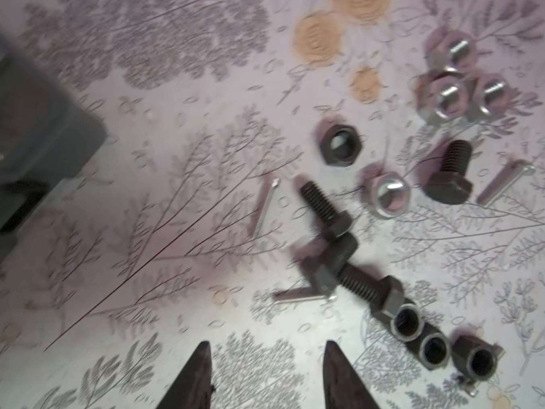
If the black screw at (448, 187) were moved to the opposite side of the gripper, would it then be to the right of the gripper from the camera's view?
no
Suppose the thin silver screw at (520, 167) were carried across to the other side of the gripper. Would the gripper then be to the left of it, as the camera sees it?
no
If this photo were rotated 360 degrees, which side would the black screw at (448, 187) be on, right or left?
right
